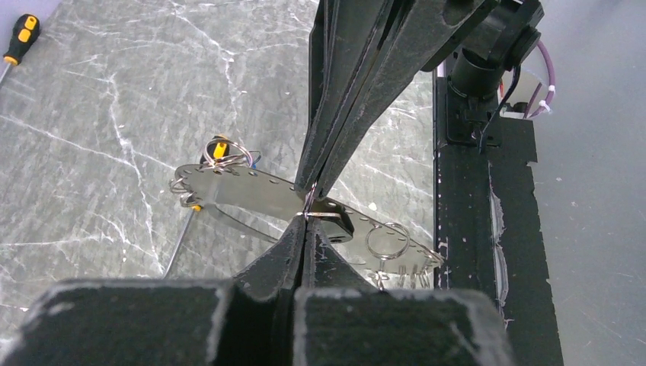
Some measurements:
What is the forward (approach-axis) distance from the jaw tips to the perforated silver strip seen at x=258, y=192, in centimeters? About 1.1cm.
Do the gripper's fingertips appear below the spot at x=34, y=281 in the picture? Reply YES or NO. NO.
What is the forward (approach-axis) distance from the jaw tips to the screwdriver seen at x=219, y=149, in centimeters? About 21.9cm.
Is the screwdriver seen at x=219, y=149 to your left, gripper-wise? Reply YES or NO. YES
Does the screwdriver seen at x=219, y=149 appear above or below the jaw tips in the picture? Above.
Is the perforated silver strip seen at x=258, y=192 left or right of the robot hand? left
